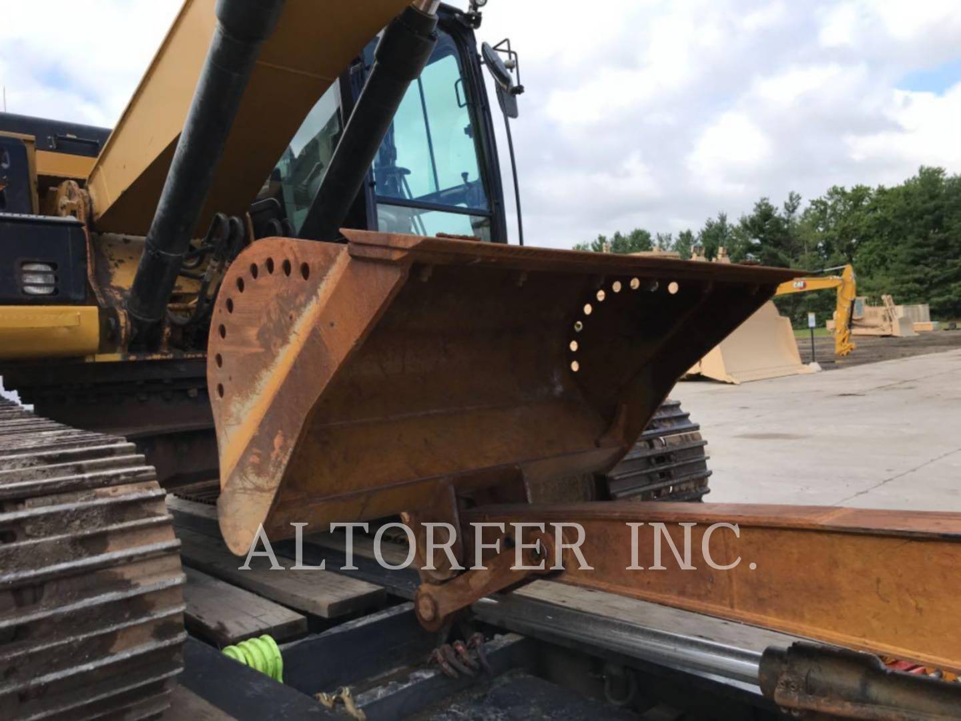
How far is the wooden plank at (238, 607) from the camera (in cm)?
249.4
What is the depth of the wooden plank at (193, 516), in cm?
394.0
